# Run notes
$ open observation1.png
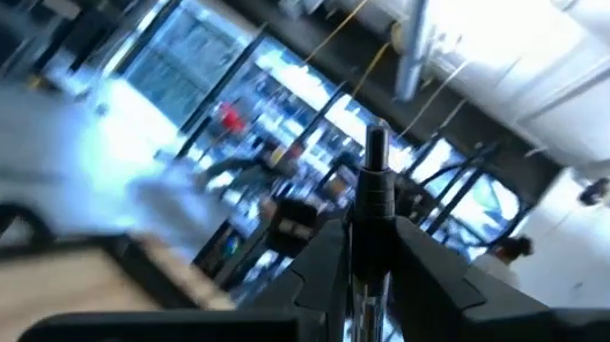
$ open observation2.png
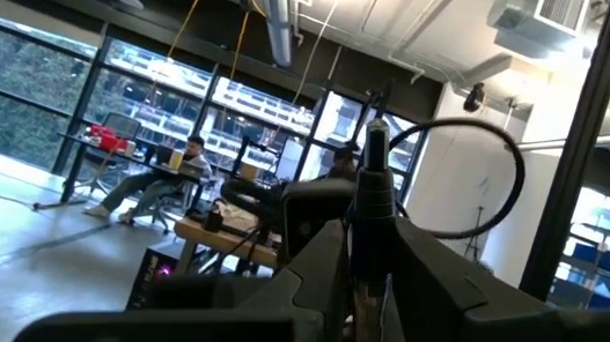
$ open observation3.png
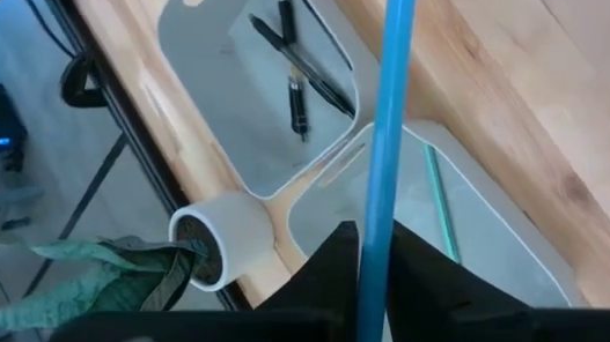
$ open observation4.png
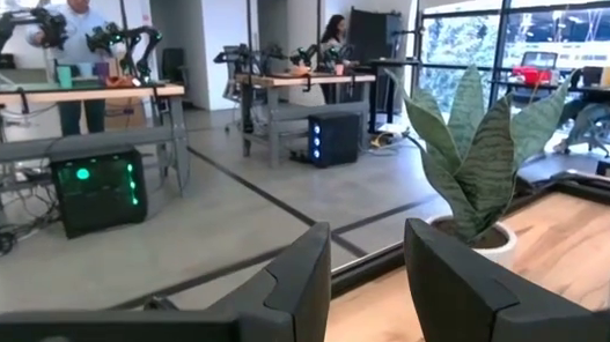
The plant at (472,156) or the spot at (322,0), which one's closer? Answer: the plant at (472,156)
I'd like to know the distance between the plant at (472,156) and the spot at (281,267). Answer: roughly 0.29 m
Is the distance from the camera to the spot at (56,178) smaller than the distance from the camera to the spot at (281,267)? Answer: nope
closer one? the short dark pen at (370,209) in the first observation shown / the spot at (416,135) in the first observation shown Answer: the short dark pen at (370,209) in the first observation shown
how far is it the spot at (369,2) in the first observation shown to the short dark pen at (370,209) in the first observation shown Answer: roughly 4.36 m
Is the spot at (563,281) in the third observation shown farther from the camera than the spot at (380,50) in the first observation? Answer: nope
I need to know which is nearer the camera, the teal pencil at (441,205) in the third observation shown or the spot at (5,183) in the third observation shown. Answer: the teal pencil at (441,205) in the third observation shown
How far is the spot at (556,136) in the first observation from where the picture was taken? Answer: roughly 3.71 m
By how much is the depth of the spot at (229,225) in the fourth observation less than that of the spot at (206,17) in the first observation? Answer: 2.15 m
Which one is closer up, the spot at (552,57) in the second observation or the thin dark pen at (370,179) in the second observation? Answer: the thin dark pen at (370,179) in the second observation
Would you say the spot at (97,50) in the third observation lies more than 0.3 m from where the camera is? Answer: yep
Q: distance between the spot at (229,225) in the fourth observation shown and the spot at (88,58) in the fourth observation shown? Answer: roughly 1.64 m
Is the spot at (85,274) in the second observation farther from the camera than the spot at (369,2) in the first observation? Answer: nope
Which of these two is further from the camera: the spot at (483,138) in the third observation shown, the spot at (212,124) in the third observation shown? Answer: the spot at (212,124) in the third observation shown
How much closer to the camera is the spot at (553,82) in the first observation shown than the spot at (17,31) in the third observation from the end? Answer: 1.31 m
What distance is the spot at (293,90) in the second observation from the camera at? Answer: roughly 4.57 m
